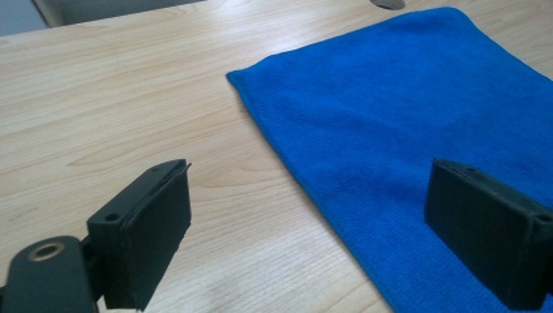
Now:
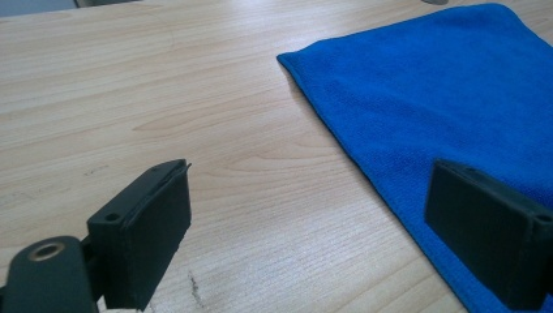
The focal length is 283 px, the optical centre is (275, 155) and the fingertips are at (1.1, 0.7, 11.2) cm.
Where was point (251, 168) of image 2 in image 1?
[192, 199]
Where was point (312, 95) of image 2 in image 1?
[259, 115]
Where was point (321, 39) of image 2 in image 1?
[271, 54]
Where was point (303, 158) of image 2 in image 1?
[247, 184]
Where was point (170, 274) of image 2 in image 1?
out of view
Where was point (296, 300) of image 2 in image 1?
out of view
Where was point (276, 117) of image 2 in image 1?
[222, 140]
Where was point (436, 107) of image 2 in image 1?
[387, 119]
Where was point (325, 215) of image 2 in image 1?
[267, 245]
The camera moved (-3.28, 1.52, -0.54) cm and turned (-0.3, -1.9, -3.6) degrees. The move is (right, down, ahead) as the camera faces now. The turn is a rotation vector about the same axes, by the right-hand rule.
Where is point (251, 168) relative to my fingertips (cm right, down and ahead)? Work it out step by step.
Same point in image 1: (192, 199)
Lens distortion: small
Without the rotation = (192, 199) rotated by (0.3, 1.9, 3.6) degrees = (200, 192)
Disparity in x = 200 - 251 = -51 px
Pixels from centre = 200 - 275 = -75 px
Depth = (focal length * move right - pixels from centre * move ahead) / disparity = (283 * (-3.28) - (-75) * (-0.54)) / (-51) = (-928.24 - 40.5) / (-51) = -968.74 / (-51) = 19.0 cm
Right of the camera = (x - centre x) * depth / focal length = (251 - 275) * 19.0 / 283 = -1.6 cm
Down from the camera = (y - centre y) * depth / focal length = (168 - 155) * 19.0 / 283 = 0.9 cm
Offset = (right, down, depth) - fingertips = (-1.6, 0.9, 19.0) - (1.1, 0.7, 11.2) = (-2.7, 0.2, 7.8) cm
Between the fingers? no
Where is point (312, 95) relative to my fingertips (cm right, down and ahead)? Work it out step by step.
Same point in image 1: (259, 115)
Lens distortion: small
Without the rotation = (259, 115) rotated by (0.3, 1.9, 3.6) degrees = (271, 113)
Disparity in x = 271 - 312 = -41 px
Pixels from centre = 271 - 275 = -4 px
Depth = (focal length * move right - pixels from centre * move ahead) / disparity = (283 * (-3.28) - (-4) * (-0.54)) / (-41) = (-928.24 - 2.16) / (-41) = -930.4 / (-41) = 22.7 cm
Right of the camera = (x - centre x) * depth / focal length = (312 - 275) * 22.7 / 283 = 3.0 cm
Down from the camera = (y - centre y) * depth / focal length = (95 - 155) * 22.7 / 283 = -4.8 cm
Offset = (right, down, depth) - fingertips = (3.0, -4.8, 22.7) - (1.1, 0.7, 11.2) = (1.9, -5.5, 11.5) cm
Between the fingers? no
